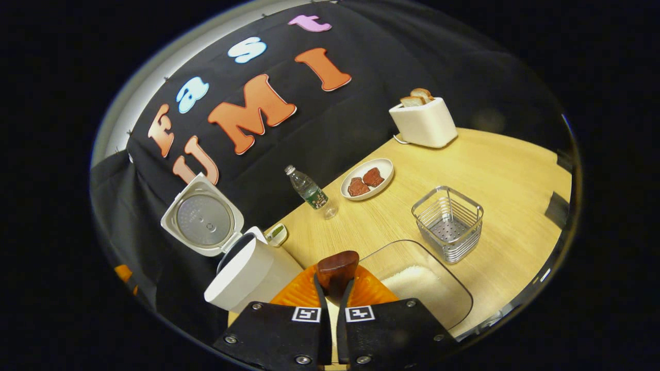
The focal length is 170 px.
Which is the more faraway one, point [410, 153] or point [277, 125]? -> Point [277, 125].
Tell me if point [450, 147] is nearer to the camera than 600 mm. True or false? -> True.
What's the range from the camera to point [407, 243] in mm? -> 278 mm.
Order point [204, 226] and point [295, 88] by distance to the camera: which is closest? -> Point [204, 226].
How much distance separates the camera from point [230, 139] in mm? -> 644 mm.
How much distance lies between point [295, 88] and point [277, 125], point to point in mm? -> 218 mm.
